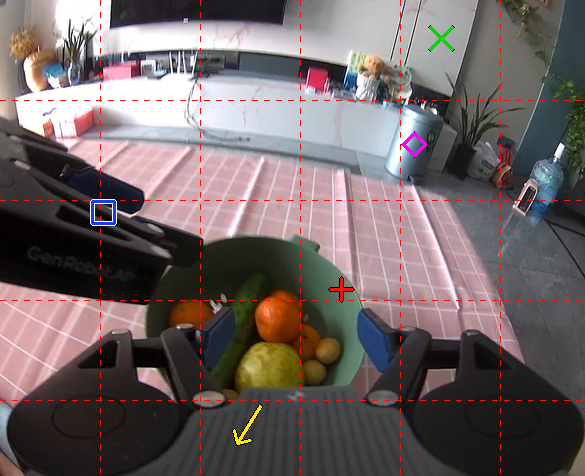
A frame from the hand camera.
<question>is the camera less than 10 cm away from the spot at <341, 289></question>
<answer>No.</answer>
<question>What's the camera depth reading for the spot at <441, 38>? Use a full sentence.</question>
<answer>Seen from the camera, the spot at <441, 38> lies at a depth of 142.4 cm.</answer>
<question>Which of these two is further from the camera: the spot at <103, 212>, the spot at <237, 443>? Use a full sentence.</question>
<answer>Of the two, the spot at <103, 212> and the spot at <237, 443>, the farther is the spot at <103, 212>.</answer>
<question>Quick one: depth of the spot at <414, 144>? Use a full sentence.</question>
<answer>Relative to the camera, the spot at <414, 144> sits at a depth of 145.6 cm.</answer>
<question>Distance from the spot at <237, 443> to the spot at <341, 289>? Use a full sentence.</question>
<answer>The segment joining the spot at <341, 289> and the spot at <237, 443> has a length of 25.9 cm.</answer>
